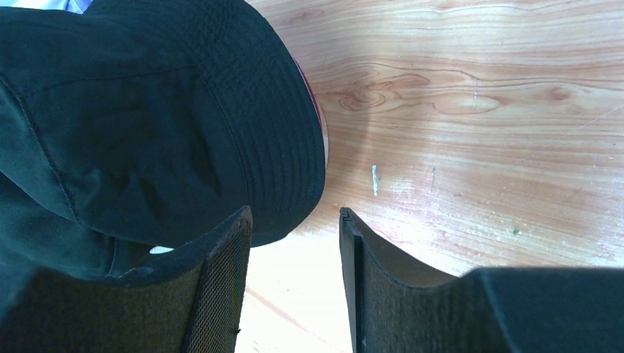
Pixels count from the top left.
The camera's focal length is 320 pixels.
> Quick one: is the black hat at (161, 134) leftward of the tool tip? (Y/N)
Y.
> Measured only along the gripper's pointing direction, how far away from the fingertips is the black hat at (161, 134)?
About 4.6 centimetres.
